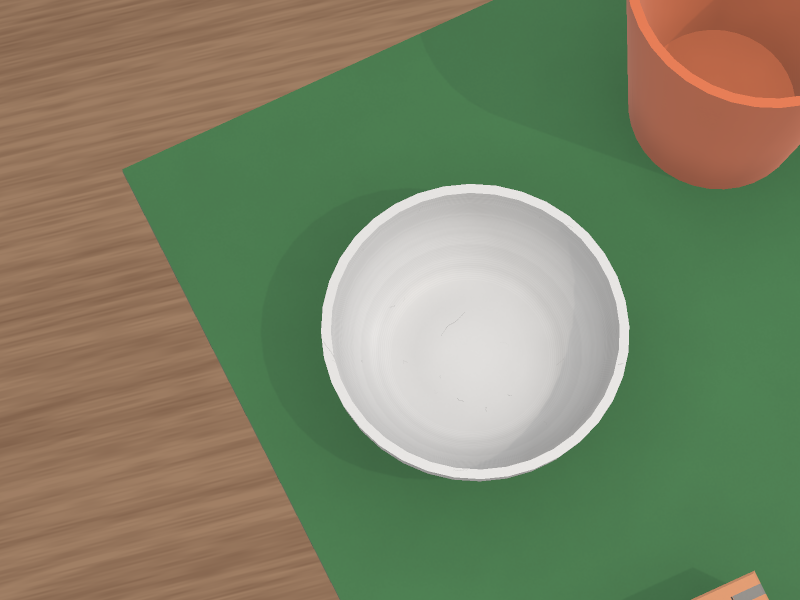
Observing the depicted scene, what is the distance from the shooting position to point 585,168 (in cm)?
87.9

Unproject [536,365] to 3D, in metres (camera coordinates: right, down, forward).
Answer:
(0.043, 0.021, 0.854)

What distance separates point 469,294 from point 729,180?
0.300 ft

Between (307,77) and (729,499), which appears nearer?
(729,499)

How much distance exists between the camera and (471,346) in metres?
0.855

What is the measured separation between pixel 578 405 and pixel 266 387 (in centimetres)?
9.9

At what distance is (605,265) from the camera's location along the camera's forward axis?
0.835 meters

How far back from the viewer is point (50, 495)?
5.340ft

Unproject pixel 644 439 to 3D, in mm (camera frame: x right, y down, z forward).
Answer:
(77, 44, 852)

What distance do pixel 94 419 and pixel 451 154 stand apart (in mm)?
800

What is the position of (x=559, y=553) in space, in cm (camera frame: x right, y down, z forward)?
(5.0, 7.9, 84.0)

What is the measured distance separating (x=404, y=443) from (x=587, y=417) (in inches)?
2.24

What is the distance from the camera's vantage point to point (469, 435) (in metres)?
0.845

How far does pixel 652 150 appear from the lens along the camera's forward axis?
0.870 metres

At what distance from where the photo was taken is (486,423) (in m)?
0.847

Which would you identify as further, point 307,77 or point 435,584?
point 307,77

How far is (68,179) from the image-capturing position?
1.690 m

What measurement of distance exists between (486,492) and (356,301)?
7.2 cm

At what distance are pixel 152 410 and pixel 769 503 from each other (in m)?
0.843

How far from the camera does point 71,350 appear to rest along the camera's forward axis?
165.6 centimetres

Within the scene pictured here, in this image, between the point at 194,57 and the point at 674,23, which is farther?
the point at 194,57
